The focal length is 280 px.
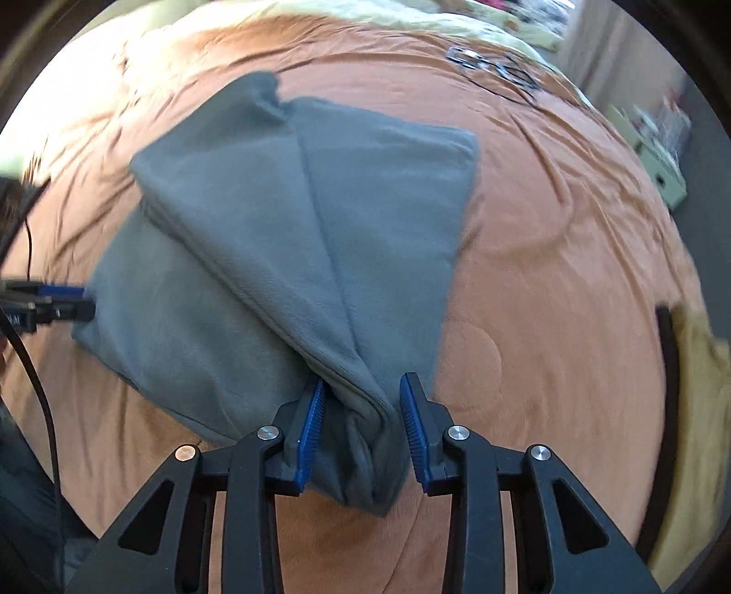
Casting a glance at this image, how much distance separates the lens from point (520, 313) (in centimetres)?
19.3

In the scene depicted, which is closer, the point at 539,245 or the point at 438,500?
the point at 438,500

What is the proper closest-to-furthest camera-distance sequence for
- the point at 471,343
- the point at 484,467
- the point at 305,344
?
the point at 484,467 → the point at 305,344 → the point at 471,343

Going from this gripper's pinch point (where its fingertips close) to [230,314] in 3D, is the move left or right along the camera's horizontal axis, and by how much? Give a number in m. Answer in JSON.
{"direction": "left", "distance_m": 0.069}

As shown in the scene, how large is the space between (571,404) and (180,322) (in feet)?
0.853

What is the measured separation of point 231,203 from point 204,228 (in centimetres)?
2.4

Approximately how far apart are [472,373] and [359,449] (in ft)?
0.294

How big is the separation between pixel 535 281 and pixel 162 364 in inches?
10.43

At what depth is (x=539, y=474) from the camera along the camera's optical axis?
2.32 inches

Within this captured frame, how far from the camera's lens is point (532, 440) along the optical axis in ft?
0.499

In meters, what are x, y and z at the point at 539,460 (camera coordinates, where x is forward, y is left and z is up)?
(0.064, -0.050, -0.043)

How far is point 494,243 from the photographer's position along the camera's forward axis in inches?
8.59

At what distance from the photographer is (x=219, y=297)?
5.23 inches

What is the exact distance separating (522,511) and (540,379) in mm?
139

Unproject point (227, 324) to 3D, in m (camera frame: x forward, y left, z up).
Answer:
(0.130, 0.069, -0.007)

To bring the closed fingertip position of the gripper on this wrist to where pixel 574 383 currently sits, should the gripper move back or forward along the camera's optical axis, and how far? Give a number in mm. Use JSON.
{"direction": "forward", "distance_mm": 43}

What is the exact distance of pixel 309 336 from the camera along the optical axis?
11.9 cm

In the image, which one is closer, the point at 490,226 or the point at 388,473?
the point at 388,473

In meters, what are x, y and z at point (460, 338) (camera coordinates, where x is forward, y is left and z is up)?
(0.179, -0.060, -0.018)

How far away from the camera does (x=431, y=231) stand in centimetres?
20.9

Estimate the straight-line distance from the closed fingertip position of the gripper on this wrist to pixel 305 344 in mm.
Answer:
37

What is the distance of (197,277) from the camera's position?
13.8cm

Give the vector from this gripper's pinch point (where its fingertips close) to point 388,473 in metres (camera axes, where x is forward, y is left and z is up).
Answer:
(-0.010, -0.008, -0.040)

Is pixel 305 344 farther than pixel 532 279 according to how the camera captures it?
No

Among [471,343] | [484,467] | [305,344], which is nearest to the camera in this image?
[484,467]

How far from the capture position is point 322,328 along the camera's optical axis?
0.403 feet

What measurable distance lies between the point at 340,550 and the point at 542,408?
0.157m
